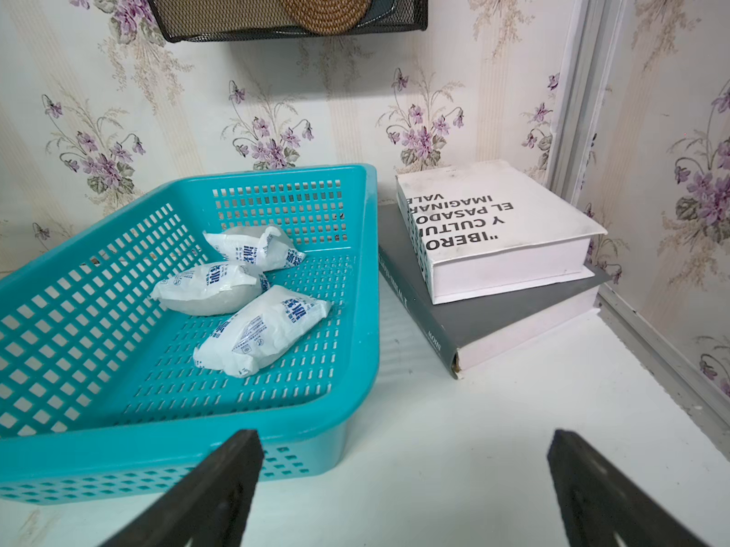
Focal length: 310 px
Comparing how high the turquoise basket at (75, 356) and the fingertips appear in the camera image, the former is higher.
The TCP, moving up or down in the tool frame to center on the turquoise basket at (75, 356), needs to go 7 centimeters down.
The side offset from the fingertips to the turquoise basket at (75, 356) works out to 25 centimeters to the left.
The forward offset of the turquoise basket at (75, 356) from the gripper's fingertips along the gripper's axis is 12 centimeters.
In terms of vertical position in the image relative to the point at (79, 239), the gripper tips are further down.
